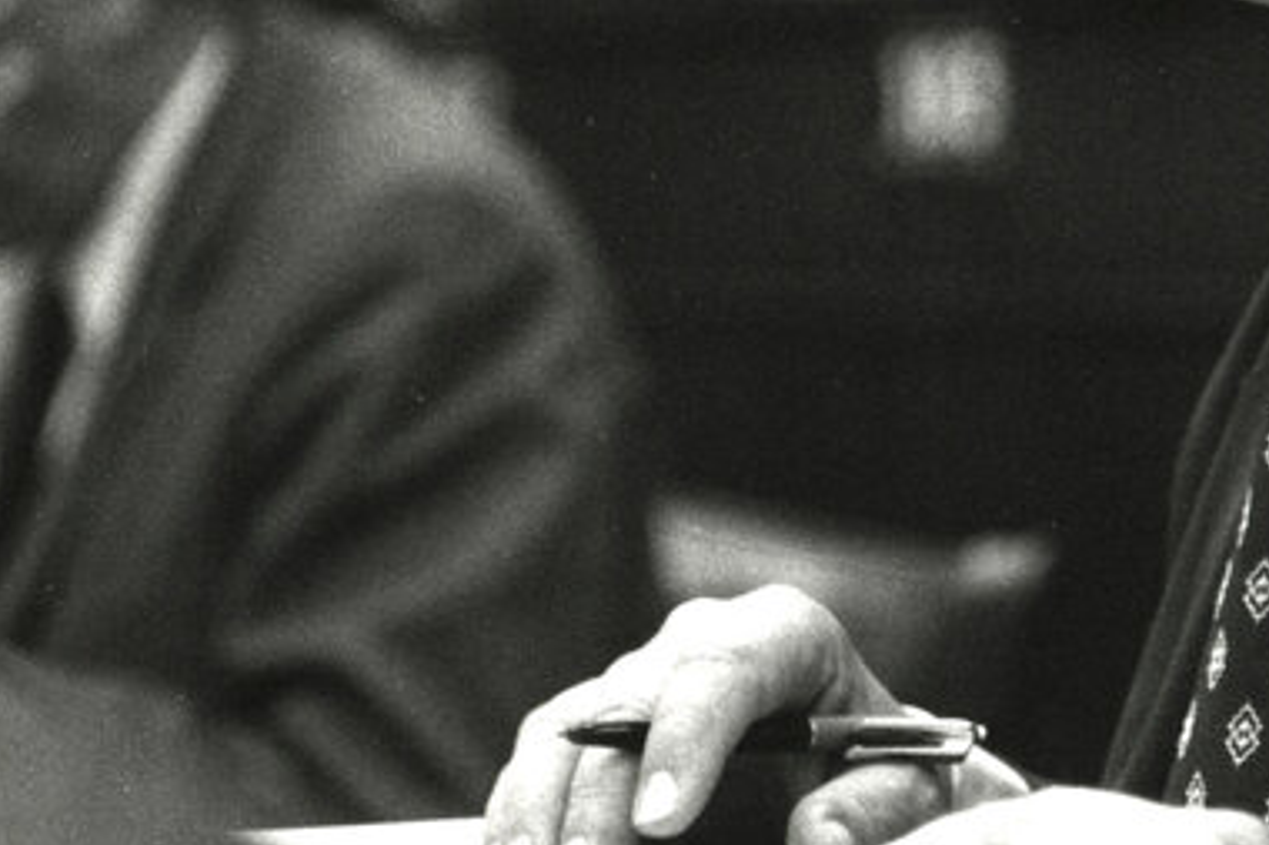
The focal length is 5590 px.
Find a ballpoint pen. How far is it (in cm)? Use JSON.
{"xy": [823, 736], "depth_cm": 150.6}
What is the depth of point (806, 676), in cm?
153.7
